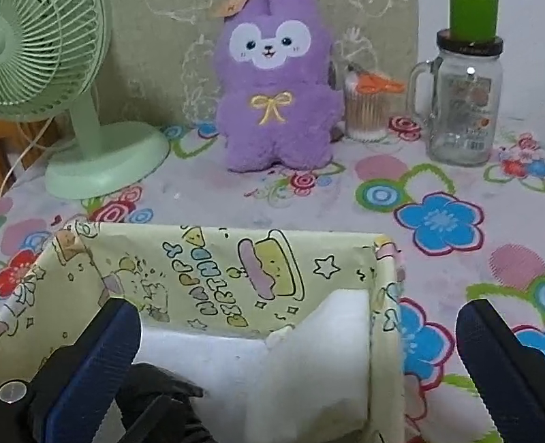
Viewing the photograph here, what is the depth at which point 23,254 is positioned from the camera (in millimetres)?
382

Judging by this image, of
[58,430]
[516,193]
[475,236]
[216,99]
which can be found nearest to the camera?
[58,430]

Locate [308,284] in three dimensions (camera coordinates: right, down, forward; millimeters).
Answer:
(20, 34, 226)

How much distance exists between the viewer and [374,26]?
1.574 feet

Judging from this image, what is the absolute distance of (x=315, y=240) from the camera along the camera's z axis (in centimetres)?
21.3

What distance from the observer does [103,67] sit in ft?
1.803

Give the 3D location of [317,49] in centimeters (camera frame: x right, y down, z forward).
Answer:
(4.8, -18.7, 42.9)

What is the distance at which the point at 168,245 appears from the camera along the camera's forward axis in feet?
0.758

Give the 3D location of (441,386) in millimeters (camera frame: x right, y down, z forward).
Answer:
(103, 105, 232)

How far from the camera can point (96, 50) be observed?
1.143 ft

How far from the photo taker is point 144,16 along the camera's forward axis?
49.9 centimetres

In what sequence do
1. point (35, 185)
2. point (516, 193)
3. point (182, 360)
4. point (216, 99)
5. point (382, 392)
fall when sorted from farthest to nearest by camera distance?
point (216, 99) → point (35, 185) → point (516, 193) → point (182, 360) → point (382, 392)

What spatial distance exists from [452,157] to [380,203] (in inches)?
4.27

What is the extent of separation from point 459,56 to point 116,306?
0.388 meters

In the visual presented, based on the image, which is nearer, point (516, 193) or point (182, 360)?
point (182, 360)

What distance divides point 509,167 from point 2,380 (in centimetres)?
49.2

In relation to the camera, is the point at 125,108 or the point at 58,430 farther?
the point at 125,108

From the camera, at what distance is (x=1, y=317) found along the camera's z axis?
18.3 centimetres

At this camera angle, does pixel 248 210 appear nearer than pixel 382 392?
No

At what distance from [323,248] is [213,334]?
105 millimetres

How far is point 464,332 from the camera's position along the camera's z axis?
4.14 inches

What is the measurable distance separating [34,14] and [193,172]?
0.818 ft

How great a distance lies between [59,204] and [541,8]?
0.666m
